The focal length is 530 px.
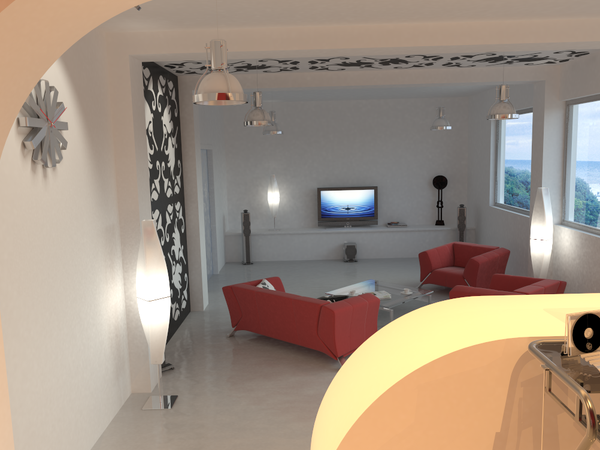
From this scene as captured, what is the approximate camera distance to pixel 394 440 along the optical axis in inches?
70.4

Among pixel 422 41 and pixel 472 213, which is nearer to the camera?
pixel 422 41

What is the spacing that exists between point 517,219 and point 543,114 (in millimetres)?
2191

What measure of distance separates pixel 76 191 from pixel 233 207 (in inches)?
317

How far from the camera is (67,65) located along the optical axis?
13.5 ft

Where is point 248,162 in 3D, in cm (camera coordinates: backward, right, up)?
(-1211, -118, 143)

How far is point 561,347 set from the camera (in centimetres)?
165

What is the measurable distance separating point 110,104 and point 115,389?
104 inches

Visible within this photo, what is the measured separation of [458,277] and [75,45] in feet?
20.9

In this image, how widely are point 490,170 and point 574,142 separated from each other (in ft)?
10.1

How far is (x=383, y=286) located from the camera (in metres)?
8.14

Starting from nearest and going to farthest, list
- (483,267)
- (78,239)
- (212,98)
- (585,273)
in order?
(212,98) → (78,239) → (585,273) → (483,267)

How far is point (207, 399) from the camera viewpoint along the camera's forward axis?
5.18m

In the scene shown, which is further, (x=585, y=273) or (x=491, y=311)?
(x=585, y=273)

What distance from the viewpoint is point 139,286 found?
4936 mm

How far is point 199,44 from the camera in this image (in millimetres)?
4908

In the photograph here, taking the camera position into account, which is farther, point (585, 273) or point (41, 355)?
point (585, 273)

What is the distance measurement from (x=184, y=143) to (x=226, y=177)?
4.35 meters

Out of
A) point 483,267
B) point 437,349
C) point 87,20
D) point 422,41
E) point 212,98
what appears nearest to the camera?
point 437,349

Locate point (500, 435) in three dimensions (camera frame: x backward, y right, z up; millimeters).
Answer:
(-1782, 672, -705)

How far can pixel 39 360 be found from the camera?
3.56 m

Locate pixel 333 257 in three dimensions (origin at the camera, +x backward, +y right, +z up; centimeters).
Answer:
(-1177, 75, -73)

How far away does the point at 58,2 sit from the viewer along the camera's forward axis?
177 centimetres
